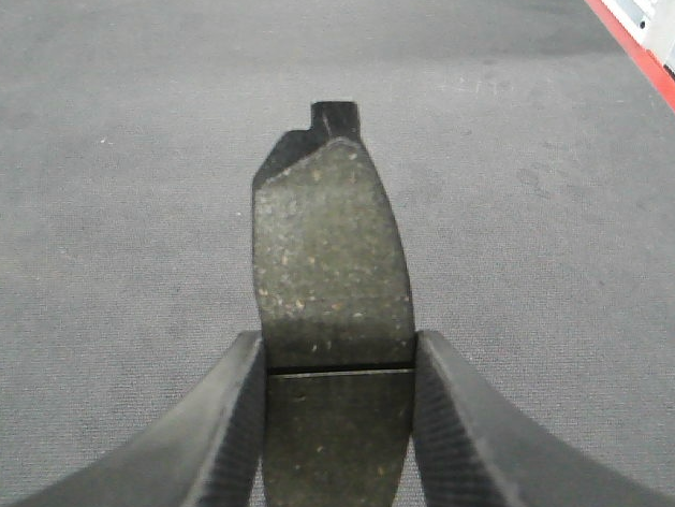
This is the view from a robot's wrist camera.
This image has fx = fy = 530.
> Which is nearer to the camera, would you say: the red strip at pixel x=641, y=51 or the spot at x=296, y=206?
the spot at x=296, y=206
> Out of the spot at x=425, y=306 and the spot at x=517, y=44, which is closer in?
the spot at x=425, y=306
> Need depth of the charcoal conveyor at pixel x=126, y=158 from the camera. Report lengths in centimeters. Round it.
52 cm
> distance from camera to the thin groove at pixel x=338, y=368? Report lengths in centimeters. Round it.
11 cm
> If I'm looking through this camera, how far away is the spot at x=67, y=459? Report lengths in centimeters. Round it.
33 cm
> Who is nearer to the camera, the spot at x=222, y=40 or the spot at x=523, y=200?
the spot at x=523, y=200
